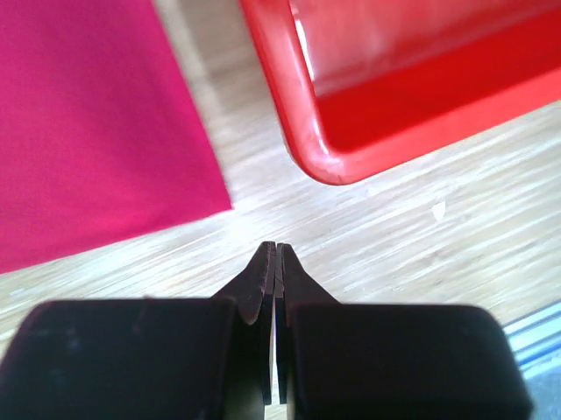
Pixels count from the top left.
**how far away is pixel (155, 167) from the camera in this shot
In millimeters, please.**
191 mm

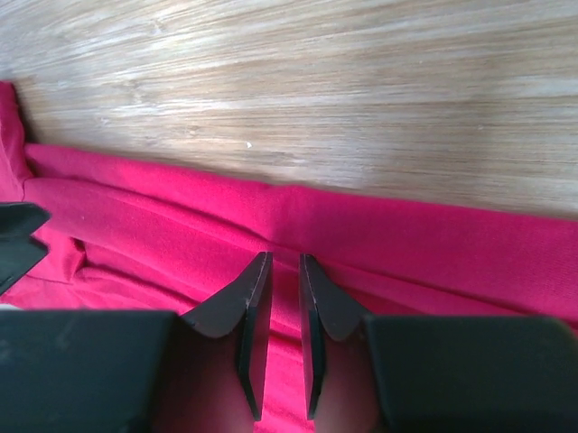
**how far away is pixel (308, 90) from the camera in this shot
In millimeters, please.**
124 mm

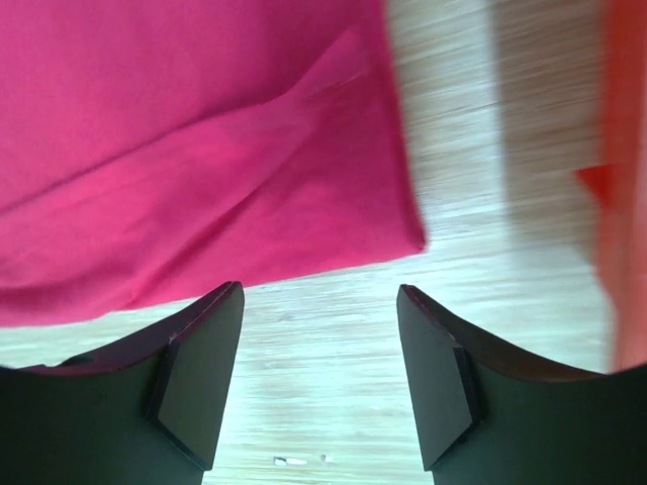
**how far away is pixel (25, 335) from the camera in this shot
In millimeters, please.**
301 mm

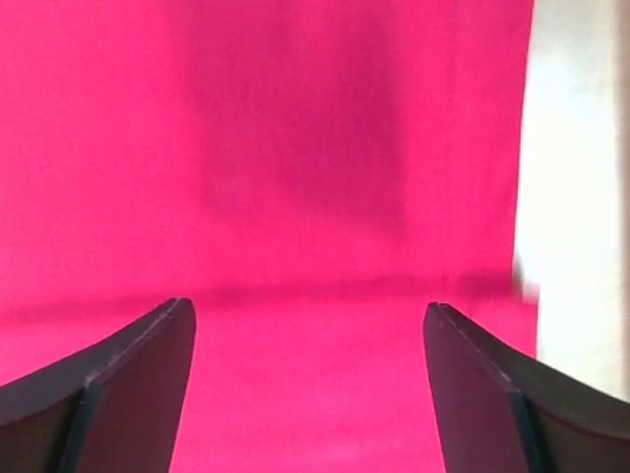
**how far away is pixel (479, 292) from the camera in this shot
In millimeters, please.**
194 mm

